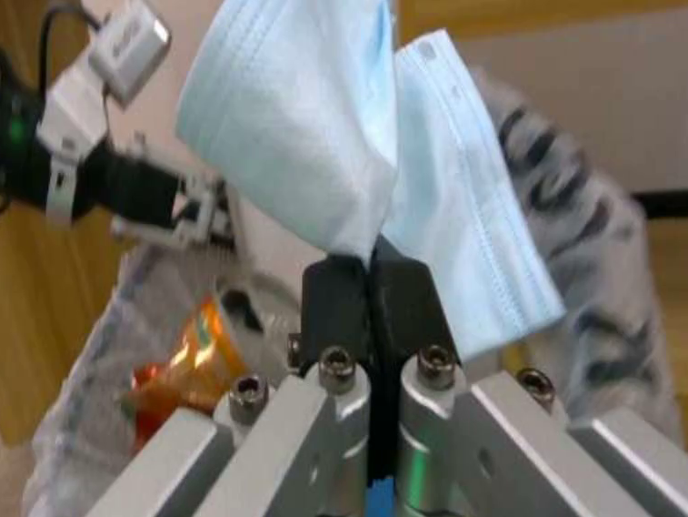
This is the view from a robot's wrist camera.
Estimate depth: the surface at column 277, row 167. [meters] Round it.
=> 0.13 m
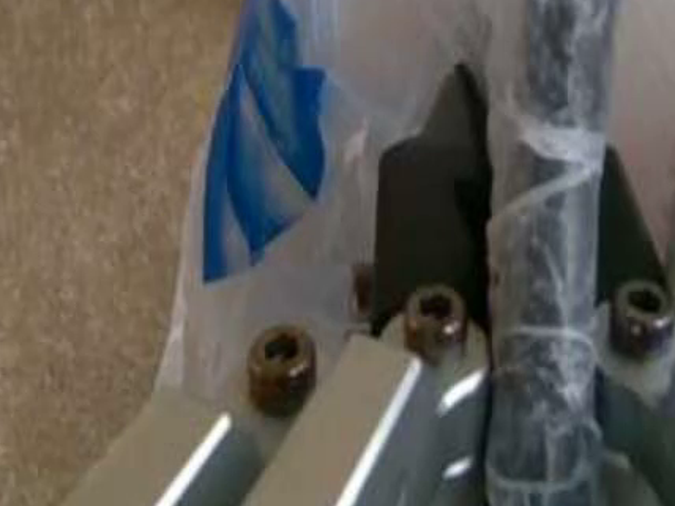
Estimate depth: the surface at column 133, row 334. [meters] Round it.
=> 0.38 m
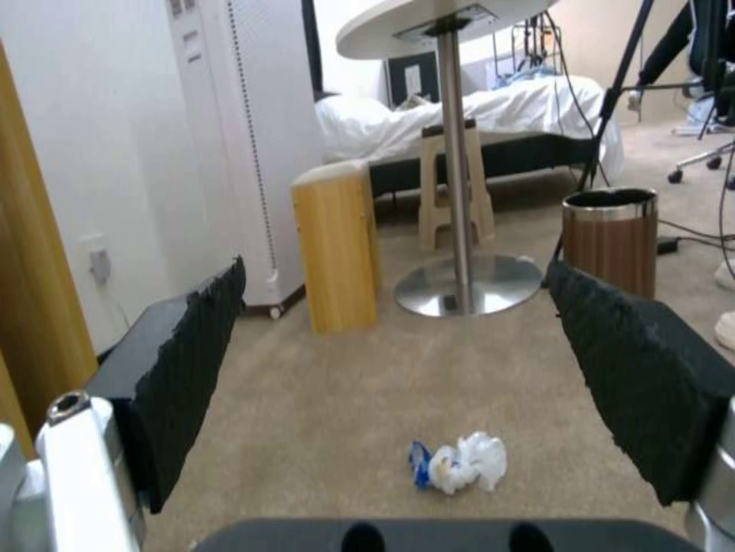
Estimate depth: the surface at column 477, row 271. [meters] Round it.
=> 1.54 m
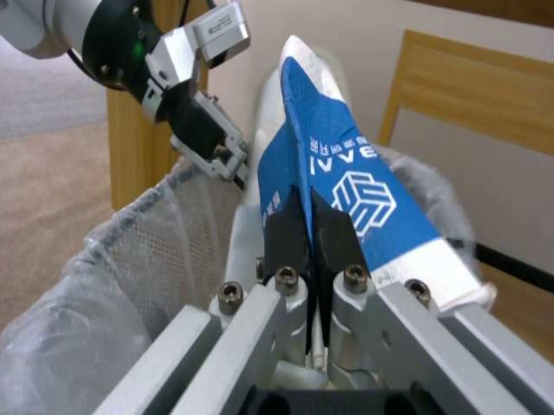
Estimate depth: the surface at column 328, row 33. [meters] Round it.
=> 1.11 m
